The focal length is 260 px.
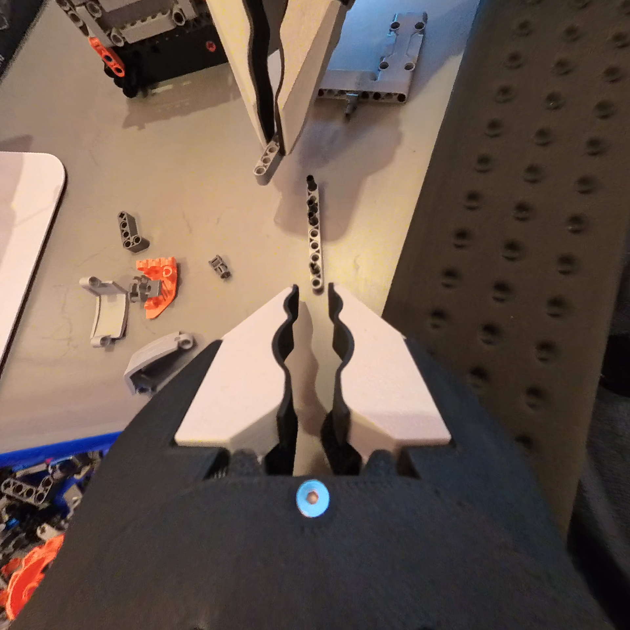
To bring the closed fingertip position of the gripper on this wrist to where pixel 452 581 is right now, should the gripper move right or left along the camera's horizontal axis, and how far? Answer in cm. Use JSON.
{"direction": "right", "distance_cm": 2.1}

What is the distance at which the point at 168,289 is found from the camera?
18.2 centimetres

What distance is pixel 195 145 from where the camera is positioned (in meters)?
0.203

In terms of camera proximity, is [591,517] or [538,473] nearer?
[538,473]

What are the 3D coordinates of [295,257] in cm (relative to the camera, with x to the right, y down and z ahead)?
(-1.3, -3.7, 17.3)

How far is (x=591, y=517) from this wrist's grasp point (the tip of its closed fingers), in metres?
0.211

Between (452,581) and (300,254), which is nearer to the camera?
(452,581)

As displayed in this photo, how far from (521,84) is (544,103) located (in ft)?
0.053

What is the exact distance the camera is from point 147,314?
181 millimetres

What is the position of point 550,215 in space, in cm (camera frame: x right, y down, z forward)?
(11.6, -4.9, 13.0)

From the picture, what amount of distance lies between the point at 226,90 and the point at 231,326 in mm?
188

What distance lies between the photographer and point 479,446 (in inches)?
2.41

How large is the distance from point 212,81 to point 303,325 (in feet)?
0.698

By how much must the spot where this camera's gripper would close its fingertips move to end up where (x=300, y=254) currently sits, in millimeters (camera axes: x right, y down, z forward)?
(-9, -24, 21)

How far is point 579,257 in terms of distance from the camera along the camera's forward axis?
12.4cm

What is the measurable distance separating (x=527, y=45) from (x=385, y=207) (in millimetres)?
113

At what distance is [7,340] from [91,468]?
0.123m

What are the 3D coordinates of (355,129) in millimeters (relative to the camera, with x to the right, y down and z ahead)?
(28, -127, 181)

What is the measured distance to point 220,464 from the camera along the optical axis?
0.061 m

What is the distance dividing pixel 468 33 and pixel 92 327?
1.083 feet

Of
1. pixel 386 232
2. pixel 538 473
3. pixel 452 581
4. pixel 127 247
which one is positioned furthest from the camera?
pixel 127 247

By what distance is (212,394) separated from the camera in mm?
74

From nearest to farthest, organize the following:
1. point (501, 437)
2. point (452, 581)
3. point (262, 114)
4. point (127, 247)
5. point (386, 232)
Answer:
point (452, 581) < point (501, 437) < point (262, 114) < point (386, 232) < point (127, 247)

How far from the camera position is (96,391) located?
0.181 meters

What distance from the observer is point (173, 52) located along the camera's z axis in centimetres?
20.1

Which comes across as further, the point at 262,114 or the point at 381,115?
the point at 381,115

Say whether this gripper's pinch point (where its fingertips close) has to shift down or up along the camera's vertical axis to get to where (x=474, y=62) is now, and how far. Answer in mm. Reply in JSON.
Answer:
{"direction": "up", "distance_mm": 132}
